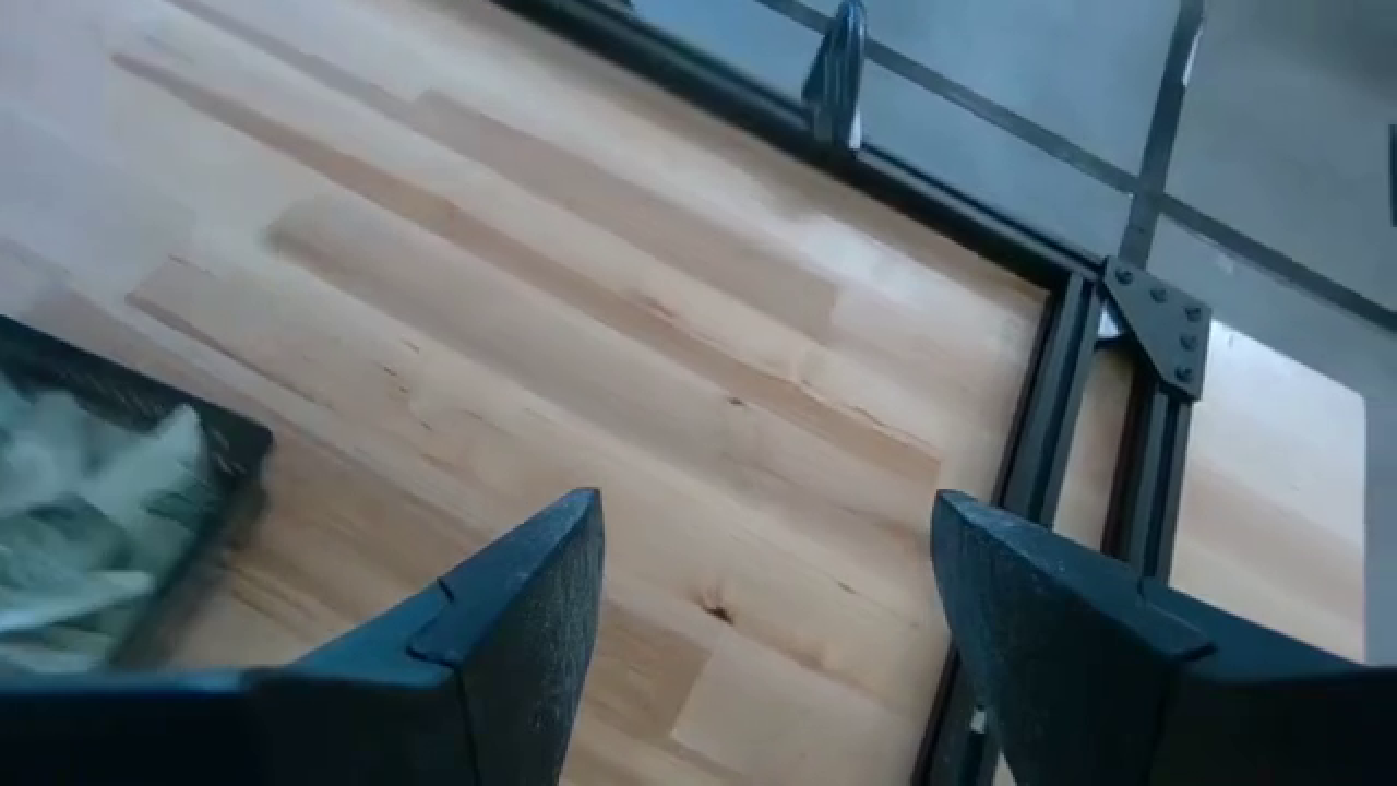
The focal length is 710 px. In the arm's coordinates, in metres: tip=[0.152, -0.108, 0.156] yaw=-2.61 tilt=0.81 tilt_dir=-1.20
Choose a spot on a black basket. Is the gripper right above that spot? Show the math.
Black basket: at (46, 363)
Going straight down, the gripper lands at: (664, 637)
Error right in the picture ~ -0.201 m
Error up in the picture ~ 0.070 m
Picture right, in the arm's axes = (cos(yaw), sin(yaw)) = (cos(-2.61), sin(-2.61)) = (-0.862, -0.507)
Picture up, in the arm's axes = (-sin(yaw), cos(yaw)) = (0.507, -0.862)
Move = error right * picture right + error up * picture up = -0.201 * (-0.862, -0.507) + 0.070 * (0.507, -0.862) = (0.209, 0.042) m
Goal = tip + move = (0.152, -0.108) + (0.209, 0.042) = (0.361, -0.066) m
Length of the move = sqrt(0.209**2 + 0.042**2) = 0.213 m
Lined up (within 0.02 m)? 0.213 >= 0.02, so no
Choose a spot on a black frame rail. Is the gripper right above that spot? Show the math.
Black frame rail: at (1118, 308)
Going straight down, the gripper lands at: (664, 637)
Error right in the picture ~ 0.220 m
Error up in the picture ~ 0.156 m
Picture right, in the arm's axes = (cos(yaw), sin(yaw)) = (cos(-2.61), sin(-2.61)) = (-0.862, -0.507)
Picture up, in the arm's axes = (-sin(yaw), cos(yaw)) = (0.507, -0.862)
Move = error right * picture right + error up * picture up = 0.220 * (-0.862, -0.507) + 0.156 * (0.507, -0.862) = (-0.111, -0.246) m
Goal = tip + move = (0.152, -0.108) + (-0.111, -0.246) = (0.041, -0.354) m
Length of the move = sqrt((-0.111)**2 + (-0.246)**2) = 0.270 m
Lined up (within 0.02 m)? 0.270 >= 0.02, so no
